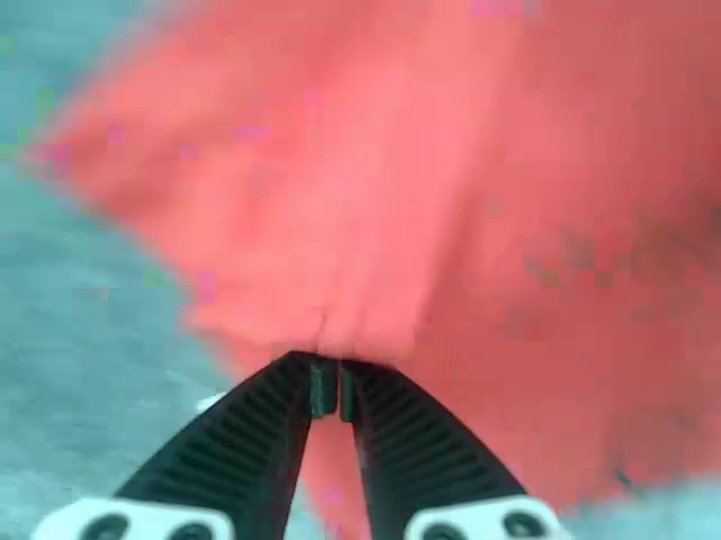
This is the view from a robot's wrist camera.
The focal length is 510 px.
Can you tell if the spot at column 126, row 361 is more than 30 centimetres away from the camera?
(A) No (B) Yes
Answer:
A
